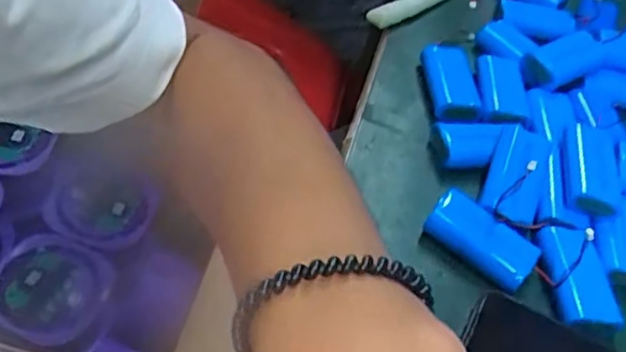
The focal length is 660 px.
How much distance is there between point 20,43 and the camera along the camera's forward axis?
25.2 centimetres

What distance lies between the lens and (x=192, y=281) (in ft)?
3.07

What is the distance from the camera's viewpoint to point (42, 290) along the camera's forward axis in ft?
2.80

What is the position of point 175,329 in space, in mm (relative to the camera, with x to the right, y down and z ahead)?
(-185, 207, 886)

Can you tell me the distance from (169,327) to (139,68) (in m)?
0.66

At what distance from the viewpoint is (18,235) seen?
88.4 centimetres

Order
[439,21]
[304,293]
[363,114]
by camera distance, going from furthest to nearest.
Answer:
[439,21], [363,114], [304,293]

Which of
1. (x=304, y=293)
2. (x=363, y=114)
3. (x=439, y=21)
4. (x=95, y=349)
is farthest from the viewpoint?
(x=95, y=349)

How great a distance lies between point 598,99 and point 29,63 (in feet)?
1.41

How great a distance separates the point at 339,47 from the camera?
956 millimetres

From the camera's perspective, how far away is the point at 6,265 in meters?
0.85

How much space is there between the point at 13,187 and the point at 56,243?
0.304 feet

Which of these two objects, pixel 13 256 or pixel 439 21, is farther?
pixel 13 256

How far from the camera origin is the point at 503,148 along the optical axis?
1.430ft

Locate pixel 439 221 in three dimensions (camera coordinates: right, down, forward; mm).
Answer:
(76, 27, 395)

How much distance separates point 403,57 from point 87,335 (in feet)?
1.88

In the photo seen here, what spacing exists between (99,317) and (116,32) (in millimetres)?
668

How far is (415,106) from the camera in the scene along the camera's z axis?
1.575 ft

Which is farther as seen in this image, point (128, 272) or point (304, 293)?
point (128, 272)

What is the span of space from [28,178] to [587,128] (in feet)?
2.28

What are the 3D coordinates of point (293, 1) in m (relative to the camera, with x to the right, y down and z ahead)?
(-0.028, -0.257, 0.969)

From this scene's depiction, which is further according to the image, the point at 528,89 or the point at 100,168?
the point at 100,168

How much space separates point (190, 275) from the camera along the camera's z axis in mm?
939
